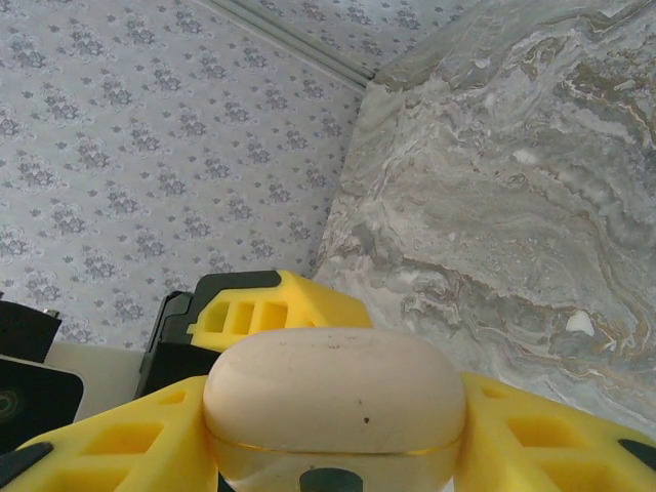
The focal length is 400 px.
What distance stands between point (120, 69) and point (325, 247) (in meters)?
0.462

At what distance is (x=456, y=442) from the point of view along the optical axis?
0.074 m

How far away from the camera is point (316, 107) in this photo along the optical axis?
816 millimetres

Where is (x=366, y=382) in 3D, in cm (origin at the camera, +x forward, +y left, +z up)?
(7.1, -0.6, -2.4)

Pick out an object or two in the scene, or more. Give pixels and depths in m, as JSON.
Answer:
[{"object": "charging case", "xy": [333, 394], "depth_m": 0.070}]

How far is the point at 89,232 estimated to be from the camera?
65.1 centimetres

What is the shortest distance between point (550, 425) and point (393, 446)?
0.029 metres

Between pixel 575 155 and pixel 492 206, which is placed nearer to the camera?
pixel 575 155

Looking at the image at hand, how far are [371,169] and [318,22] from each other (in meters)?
0.290

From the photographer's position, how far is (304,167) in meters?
0.809

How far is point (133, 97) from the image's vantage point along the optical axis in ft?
2.206

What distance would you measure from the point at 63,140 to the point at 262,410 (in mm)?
725

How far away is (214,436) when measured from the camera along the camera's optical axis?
2.90 inches

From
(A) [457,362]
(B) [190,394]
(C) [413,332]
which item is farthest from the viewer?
(C) [413,332]

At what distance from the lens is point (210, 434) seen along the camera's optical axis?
7.5cm

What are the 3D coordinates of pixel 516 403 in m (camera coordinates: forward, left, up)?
(0.075, -0.035, -0.030)

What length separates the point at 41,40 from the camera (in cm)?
61.5

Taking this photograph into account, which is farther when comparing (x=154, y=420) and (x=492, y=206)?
(x=492, y=206)
